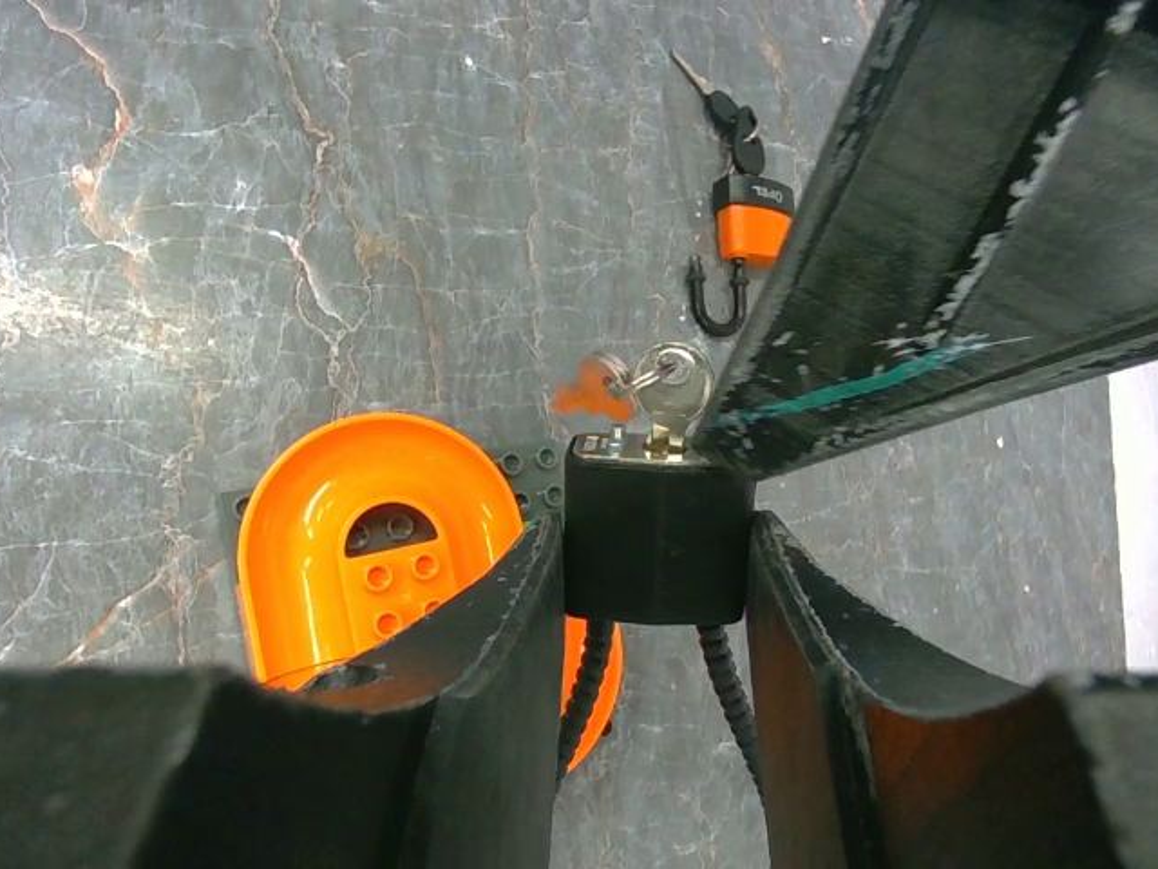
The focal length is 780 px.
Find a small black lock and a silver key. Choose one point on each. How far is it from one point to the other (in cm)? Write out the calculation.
Small black lock: at (657, 511), depth ≈ 13.3 cm
Silver key: at (673, 370), depth ≈ 14.8 cm
Gap across the image ≈ 2.5 cm
Depth gap = 14.8 - 13.3 = 1.5 cm
Straight-line distance = sqrt(gap across the image^2 + depth gap^2) = sqrt(2.5^2 + 1.5^2) = 2.9 cm
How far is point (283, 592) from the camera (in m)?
0.247
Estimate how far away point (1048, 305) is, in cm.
10.1
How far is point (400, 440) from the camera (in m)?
0.276
